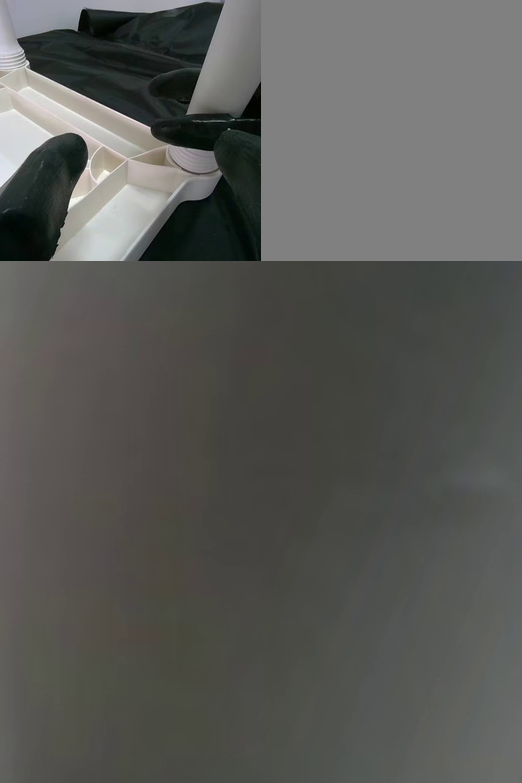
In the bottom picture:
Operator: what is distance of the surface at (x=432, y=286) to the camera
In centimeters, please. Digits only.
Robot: 4.5
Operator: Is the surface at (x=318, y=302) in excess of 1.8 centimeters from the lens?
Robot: yes
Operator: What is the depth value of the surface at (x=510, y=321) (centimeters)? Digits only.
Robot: 4.7
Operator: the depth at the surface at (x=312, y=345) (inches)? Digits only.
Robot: 1.8
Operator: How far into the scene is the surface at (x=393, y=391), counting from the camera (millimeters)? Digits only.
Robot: 47
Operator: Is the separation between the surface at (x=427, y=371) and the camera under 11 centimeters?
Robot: yes
